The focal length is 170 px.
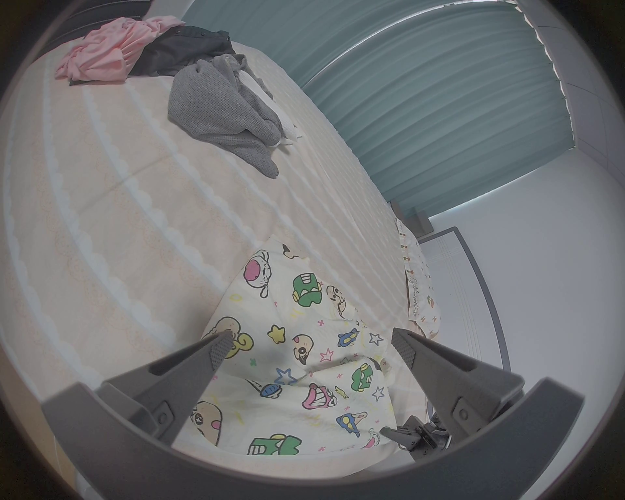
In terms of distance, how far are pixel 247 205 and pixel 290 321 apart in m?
0.175

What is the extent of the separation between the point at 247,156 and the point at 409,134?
1.434 meters

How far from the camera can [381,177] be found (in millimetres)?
1390

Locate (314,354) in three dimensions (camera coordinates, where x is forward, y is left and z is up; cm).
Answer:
(19.8, -0.4, -13.5)

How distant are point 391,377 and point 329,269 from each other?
0.284 metres

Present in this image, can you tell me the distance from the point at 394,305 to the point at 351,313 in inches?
13.90

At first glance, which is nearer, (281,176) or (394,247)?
(281,176)

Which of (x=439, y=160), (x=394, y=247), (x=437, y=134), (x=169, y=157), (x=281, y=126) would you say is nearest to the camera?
(x=169, y=157)

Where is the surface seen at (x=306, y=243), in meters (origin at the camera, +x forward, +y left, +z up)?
(0.306, 0.009, 0.011)

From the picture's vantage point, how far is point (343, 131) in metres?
1.185

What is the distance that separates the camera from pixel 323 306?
0.229 metres

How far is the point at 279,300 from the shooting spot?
0.192 meters

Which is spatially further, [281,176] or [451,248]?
[451,248]

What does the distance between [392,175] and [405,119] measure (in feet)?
1.620

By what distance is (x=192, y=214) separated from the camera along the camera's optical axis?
17.2 centimetres

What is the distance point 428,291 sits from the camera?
751 millimetres

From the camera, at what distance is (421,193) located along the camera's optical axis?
1.392 m

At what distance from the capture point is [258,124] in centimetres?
23.0

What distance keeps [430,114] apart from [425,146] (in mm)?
272

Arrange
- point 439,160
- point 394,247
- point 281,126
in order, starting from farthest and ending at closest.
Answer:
point 439,160
point 394,247
point 281,126

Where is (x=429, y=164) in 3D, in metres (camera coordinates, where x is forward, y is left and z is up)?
(1.183, -1.029, 0.748)

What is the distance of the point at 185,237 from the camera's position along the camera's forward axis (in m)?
0.158

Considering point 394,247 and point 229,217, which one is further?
point 394,247
